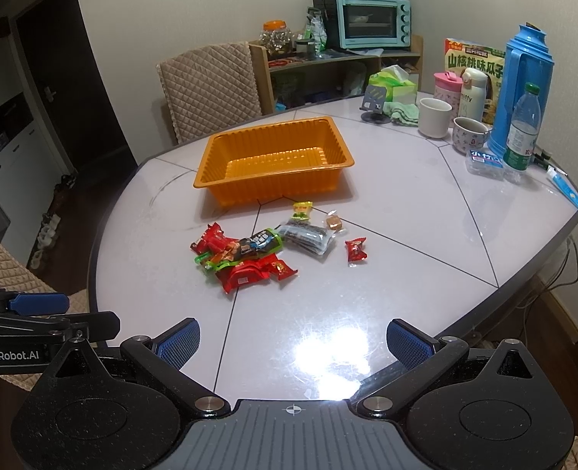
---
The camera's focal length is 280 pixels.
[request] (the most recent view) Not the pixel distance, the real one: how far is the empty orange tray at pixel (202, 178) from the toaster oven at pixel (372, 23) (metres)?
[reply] 1.360 m
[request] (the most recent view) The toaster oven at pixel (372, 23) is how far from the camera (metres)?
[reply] 1.167 m
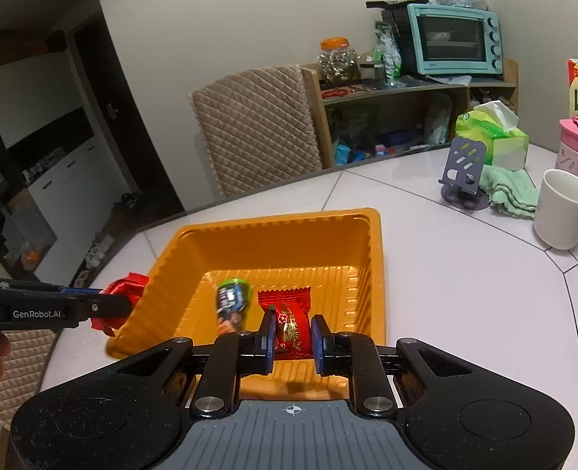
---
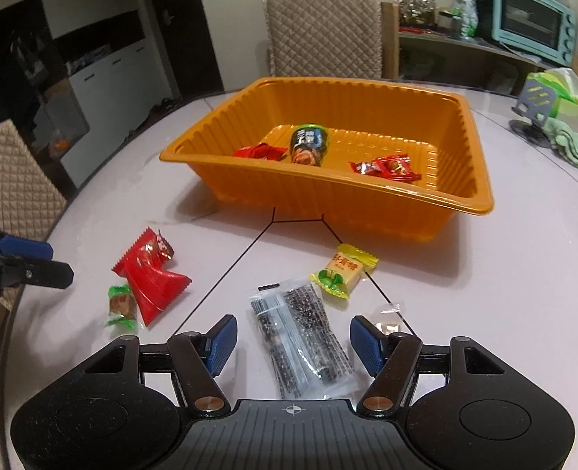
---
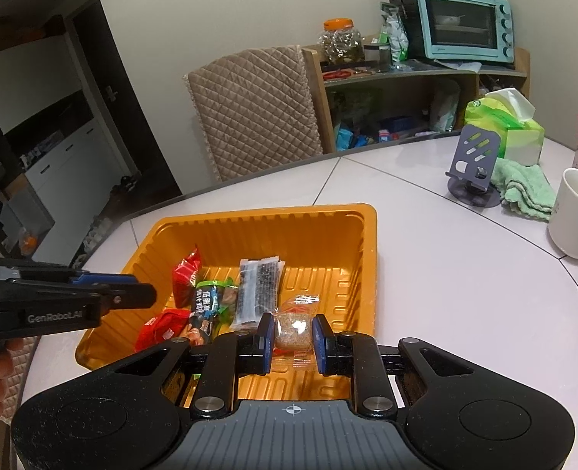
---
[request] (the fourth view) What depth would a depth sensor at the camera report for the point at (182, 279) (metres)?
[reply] 0.305 m
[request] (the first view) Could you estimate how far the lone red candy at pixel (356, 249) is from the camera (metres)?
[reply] 0.397 m
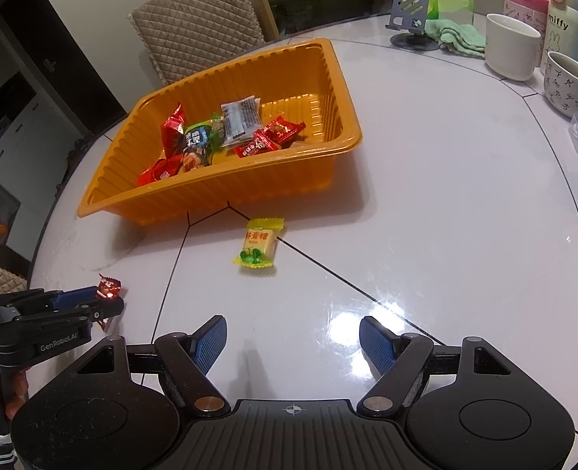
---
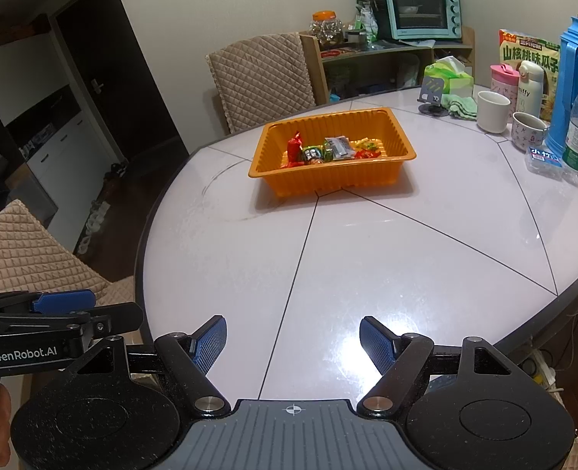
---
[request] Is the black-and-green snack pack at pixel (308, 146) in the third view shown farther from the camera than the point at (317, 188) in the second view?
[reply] no
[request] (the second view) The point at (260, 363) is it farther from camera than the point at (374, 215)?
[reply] no
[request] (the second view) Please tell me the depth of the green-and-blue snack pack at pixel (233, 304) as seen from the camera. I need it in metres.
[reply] 0.320 m
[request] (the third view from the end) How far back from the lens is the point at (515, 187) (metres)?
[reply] 0.288 m
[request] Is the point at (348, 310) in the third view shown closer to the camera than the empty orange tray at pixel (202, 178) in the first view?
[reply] yes
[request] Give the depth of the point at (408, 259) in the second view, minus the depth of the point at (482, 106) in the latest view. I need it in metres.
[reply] -0.170 m
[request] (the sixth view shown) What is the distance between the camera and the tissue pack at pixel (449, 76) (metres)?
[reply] 0.628 m
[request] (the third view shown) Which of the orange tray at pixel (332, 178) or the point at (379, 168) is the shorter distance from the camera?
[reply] the orange tray at pixel (332, 178)
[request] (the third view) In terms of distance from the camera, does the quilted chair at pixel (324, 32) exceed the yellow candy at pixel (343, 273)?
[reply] yes
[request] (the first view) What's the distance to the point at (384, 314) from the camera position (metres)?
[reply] 0.342 m
